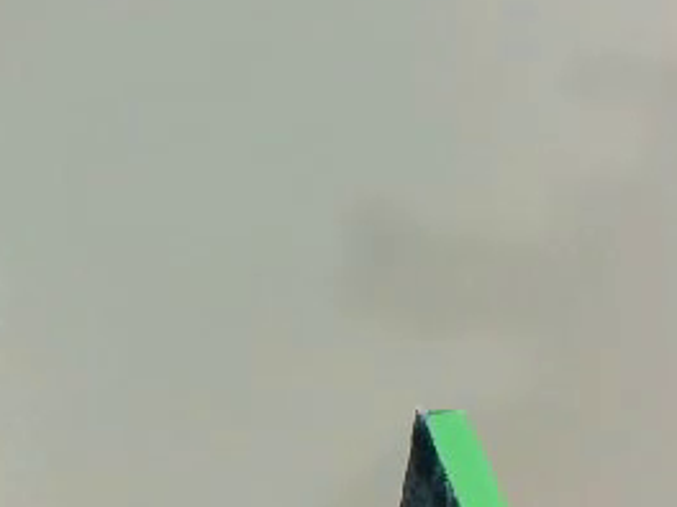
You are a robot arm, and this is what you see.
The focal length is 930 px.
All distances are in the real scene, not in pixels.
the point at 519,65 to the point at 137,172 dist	0.181 metres
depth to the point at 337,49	0.407 metres
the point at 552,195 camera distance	0.423 metres
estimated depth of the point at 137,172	0.392 metres
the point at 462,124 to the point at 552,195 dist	0.054 metres
